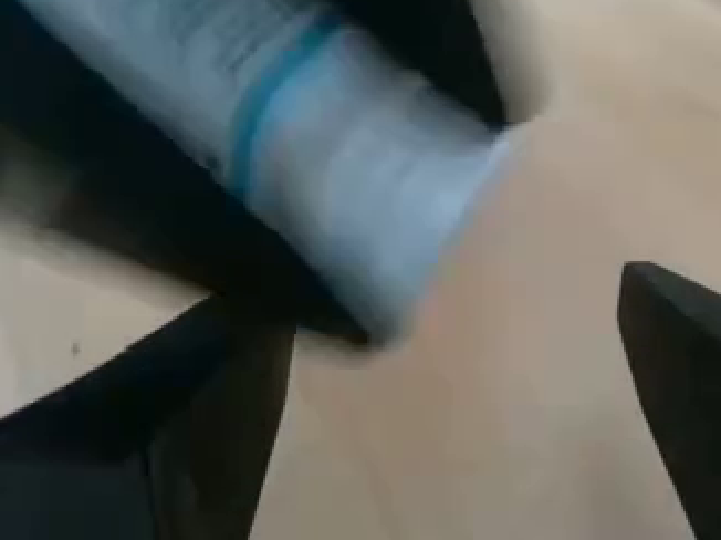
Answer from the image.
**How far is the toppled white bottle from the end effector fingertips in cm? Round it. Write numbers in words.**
Four centimetres.

